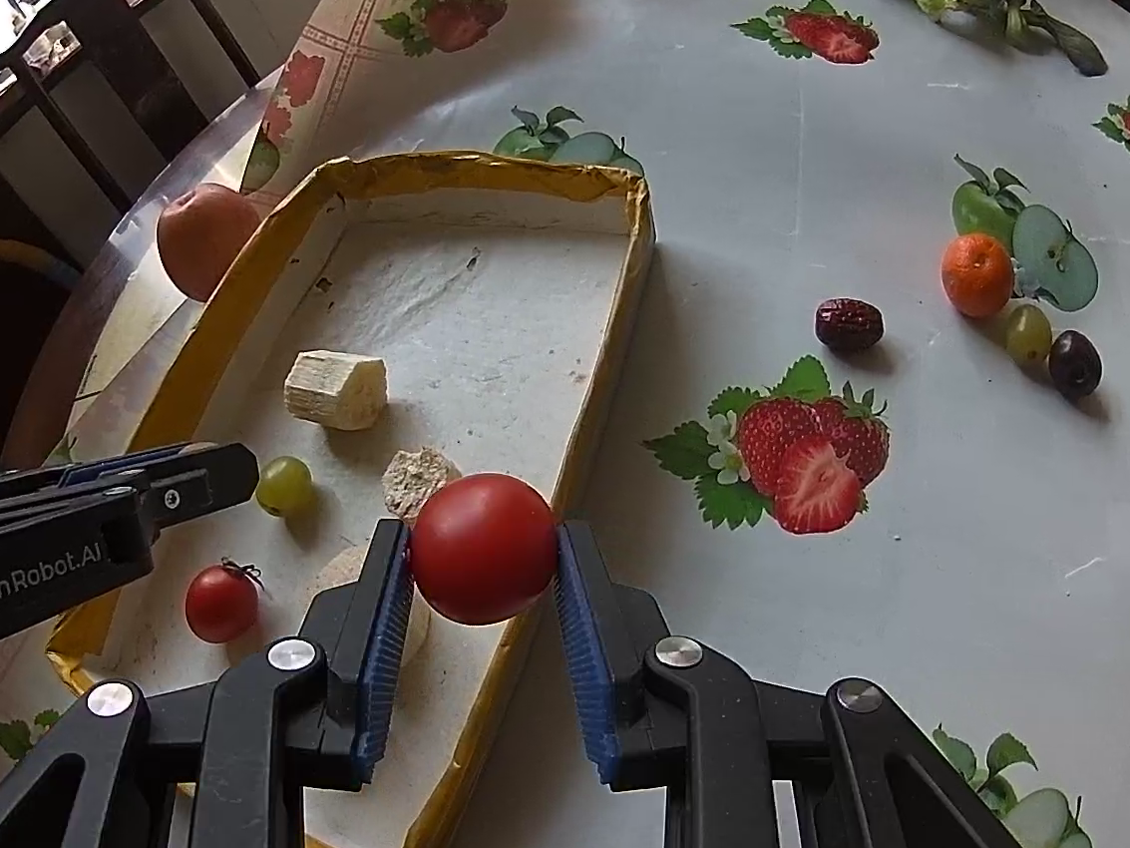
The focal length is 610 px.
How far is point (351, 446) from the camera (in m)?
0.264
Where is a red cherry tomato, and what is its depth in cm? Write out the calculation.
Pixel: (482, 550)
Edge pixels: (483, 473), (483, 624)
Size in the image = 624 − 473 = 151 px
Physical size ≈ 2.9 cm
Distance = focal length × physical size / size in the image = 610 × 2.9 / 151 = 11.7 cm
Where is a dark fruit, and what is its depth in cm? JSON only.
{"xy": [848, 325], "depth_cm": 20.8}
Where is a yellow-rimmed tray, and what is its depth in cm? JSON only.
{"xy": [493, 280], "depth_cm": 29.2}
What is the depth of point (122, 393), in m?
0.329
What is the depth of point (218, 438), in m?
0.286
